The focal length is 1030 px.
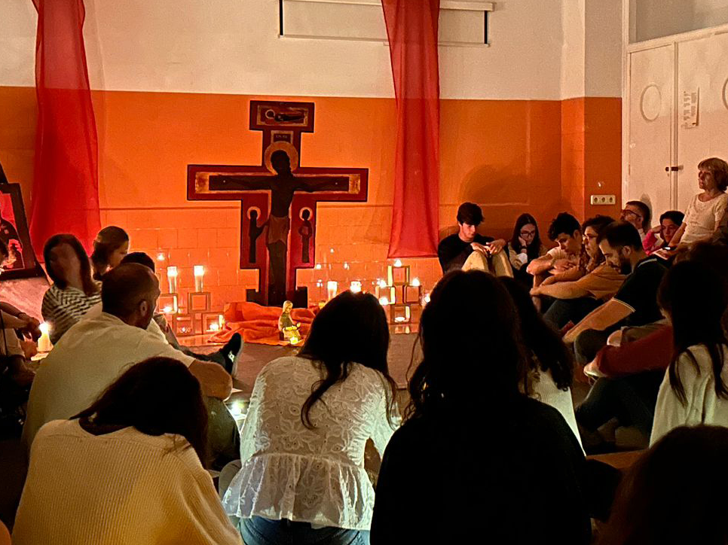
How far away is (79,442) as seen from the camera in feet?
7.15

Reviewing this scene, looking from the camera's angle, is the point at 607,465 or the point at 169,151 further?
the point at 169,151

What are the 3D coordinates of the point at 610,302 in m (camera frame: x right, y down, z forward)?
(1.10, 0.13, 4.61)

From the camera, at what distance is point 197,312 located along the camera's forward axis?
8.26 meters

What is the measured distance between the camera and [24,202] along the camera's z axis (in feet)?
26.1

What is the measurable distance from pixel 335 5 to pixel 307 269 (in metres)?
2.25

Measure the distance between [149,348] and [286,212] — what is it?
17.4ft

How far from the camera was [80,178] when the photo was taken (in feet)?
26.1

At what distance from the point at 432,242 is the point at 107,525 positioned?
6874mm

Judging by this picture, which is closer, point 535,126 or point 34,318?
point 34,318

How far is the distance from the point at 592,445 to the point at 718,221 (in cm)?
304

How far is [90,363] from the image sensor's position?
3330 millimetres

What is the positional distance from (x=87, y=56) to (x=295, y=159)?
1851mm

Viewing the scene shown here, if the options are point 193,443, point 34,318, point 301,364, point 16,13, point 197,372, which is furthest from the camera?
point 16,13

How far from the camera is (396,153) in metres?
8.75

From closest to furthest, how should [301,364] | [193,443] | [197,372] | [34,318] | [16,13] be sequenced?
[193,443] < [301,364] < [197,372] < [34,318] < [16,13]

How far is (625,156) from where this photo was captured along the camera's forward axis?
29.7ft

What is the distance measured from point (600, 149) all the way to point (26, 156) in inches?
190

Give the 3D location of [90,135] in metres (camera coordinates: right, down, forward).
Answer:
(-2.12, -1.06, 7.97)

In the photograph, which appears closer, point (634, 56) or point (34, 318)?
point (34, 318)

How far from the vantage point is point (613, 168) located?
9.10 meters

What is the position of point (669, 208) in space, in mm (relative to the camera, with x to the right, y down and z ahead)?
(2551, -536, 8548)

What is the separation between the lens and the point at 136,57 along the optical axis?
8158 millimetres
